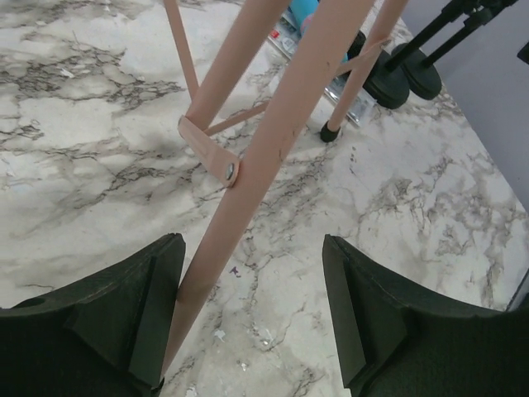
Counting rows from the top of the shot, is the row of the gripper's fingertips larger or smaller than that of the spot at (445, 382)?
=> smaller
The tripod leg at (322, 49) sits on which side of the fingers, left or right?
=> right
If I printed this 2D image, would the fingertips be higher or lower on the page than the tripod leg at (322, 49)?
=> lower
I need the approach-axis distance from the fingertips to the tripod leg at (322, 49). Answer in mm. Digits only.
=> 11
